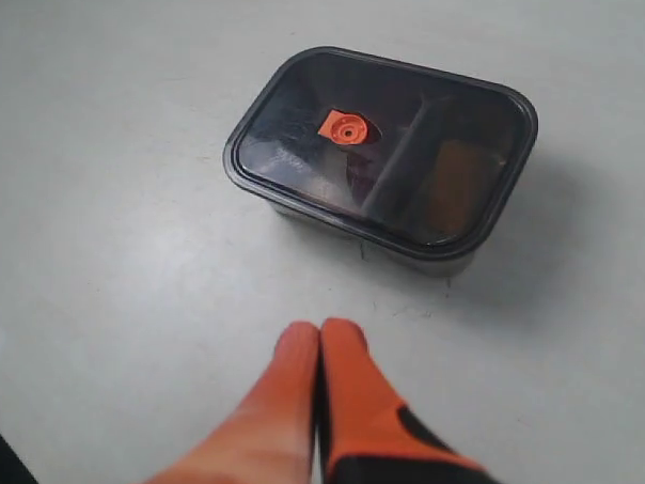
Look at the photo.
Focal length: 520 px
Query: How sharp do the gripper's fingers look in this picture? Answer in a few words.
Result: Somewhat blurry, out of focus
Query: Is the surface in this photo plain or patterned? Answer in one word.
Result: Plain
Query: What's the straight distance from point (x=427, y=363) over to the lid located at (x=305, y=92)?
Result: 216 millimeters
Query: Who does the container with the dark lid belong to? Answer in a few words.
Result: Can't tell from the photo
